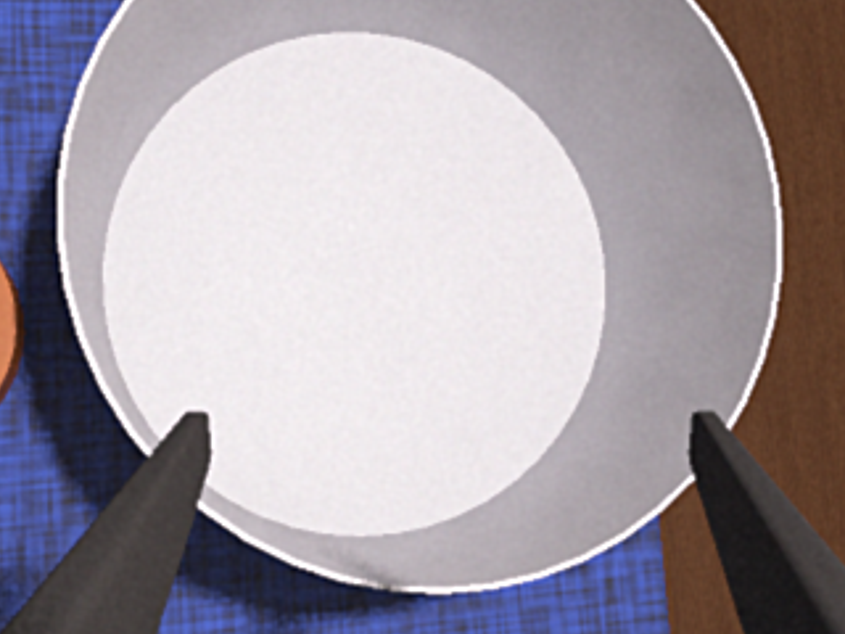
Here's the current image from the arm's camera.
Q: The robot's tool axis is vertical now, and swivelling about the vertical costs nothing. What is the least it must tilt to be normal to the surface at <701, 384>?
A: 89 degrees
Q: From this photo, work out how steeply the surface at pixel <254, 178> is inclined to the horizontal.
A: 0 degrees
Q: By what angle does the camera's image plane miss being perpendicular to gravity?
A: 14 degrees
